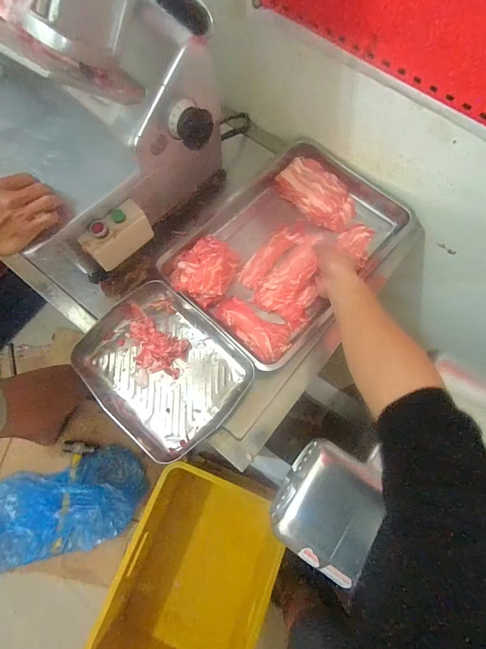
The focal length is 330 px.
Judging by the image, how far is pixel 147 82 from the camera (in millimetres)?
584

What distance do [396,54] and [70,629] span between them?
1837 millimetres

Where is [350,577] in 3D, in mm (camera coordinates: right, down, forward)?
(137, 321, 409)

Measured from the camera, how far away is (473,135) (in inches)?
21.56

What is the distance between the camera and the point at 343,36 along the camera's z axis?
0.553 m

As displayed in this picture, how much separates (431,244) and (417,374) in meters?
0.502

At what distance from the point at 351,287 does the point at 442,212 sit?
36.9 cm

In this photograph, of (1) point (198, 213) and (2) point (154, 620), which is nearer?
(1) point (198, 213)

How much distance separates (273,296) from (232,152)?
464 millimetres

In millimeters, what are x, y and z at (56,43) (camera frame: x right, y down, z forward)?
(-191, -286, 339)

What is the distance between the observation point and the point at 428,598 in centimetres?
33.8

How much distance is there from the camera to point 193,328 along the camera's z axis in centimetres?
68.9

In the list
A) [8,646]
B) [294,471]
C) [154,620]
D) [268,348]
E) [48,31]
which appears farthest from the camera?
[8,646]

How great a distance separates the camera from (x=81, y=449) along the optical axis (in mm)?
1294

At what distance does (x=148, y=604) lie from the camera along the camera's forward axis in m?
0.952

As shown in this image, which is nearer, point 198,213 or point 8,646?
point 198,213

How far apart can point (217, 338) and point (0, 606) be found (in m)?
1.400

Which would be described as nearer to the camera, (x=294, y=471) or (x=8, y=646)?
(x=294, y=471)

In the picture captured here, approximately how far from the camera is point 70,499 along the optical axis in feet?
4.028

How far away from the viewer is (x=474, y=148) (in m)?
0.563

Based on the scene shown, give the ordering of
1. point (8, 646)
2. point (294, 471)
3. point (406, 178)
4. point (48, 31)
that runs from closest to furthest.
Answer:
point (48, 31) → point (294, 471) → point (406, 178) → point (8, 646)

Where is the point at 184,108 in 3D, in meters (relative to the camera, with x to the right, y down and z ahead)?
(-0.102, -0.371, 0.567)

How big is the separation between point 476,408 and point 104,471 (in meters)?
1.259
